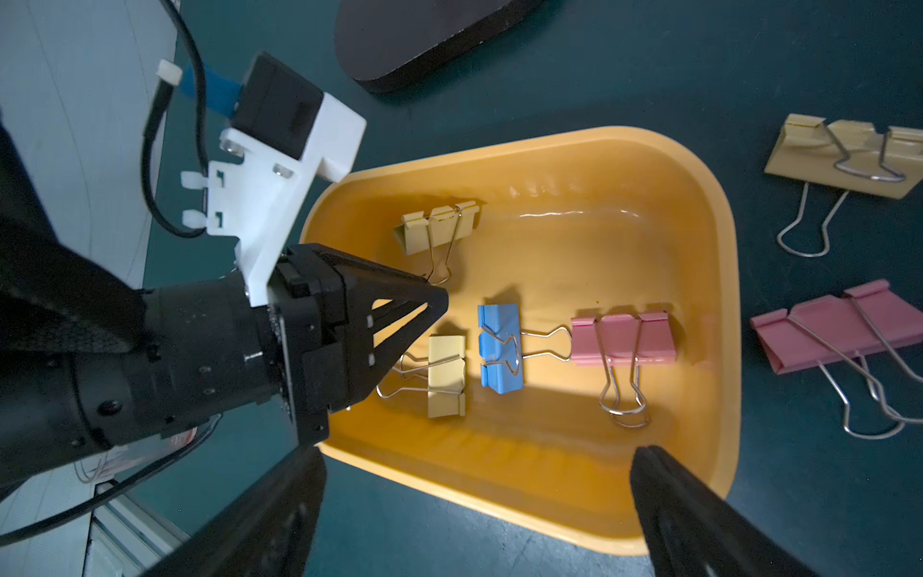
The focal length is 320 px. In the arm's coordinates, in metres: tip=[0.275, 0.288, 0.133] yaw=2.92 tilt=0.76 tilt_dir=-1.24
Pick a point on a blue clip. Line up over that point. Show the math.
Blue clip: pixel (498, 317)
Where the gripper would land: (557, 400)
Gap right in the image ≈ -0.032 m
Gap up in the image ≈ 0.048 m
Image right, in the arm's axes = (cos(yaw), sin(yaw)) = (cos(2.92), sin(2.92)) = (-0.976, 0.220)
Image up, in the arm's axes = (-sin(yaw), cos(yaw)) = (-0.220, -0.976)
Move = gap right × image right + gap up × image up = -0.032 × (-0.976, 0.220) + 0.048 × (-0.220, -0.976) = (0.021, -0.054) m
New position = tip + move = (0.275, 0.288) + (0.021, -0.054) = (0.296, 0.234) m
Length of the move = √(0.021² + (-0.054)²) = 0.058 m
Lined up before the move (within 0.02 m)? 0.058 ≥ 0.02, so no
